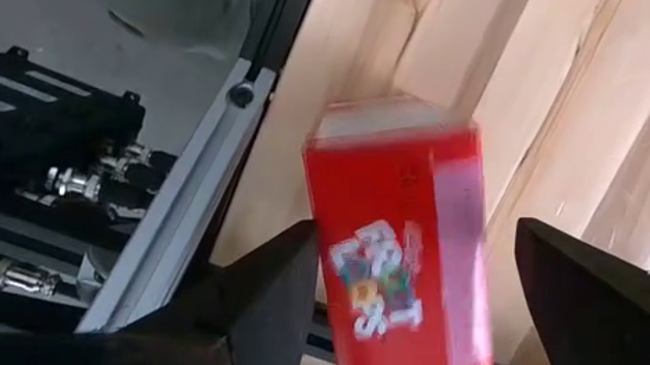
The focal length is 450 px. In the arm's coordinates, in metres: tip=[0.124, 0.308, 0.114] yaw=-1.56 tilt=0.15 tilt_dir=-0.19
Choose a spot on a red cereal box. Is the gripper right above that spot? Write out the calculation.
Red cereal box: pixel (402, 250)
Going straight down, the gripper lands at: (422, 235)
Error right in the image ≈ -0.004 m
Error up in the image ≈ -0.004 m
Image right, in the arm's axes = (cos(yaw), sin(yaw)) = (cos(-1.56), sin(-1.56)) = (0.011, -1.000)
Image up, in the arm's axes = (-sin(yaw), cos(yaw)) = (1.000, 0.011)
Move = error right × image right + error up × image up = -0.004 × (0.011, -1.000) + (-0.004) × (1.000, 0.011) = (-0.004, 0.004) m
Goal = tip + move = (0.124, 0.308) + (-0.004, 0.004) = (0.120, 0.312) m
Length of the move = √((-0.004)² + 0.004²) = 0.006 m
Lined up (within 0.02 m)? 0.006 < 0.02, so yes
